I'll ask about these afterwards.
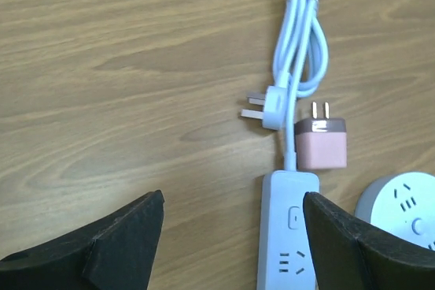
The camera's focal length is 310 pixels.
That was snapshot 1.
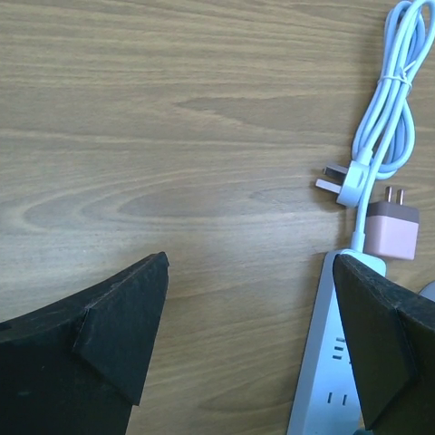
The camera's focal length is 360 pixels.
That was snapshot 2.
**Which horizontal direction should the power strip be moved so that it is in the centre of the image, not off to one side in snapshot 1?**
left

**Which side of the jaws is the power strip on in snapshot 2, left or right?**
right

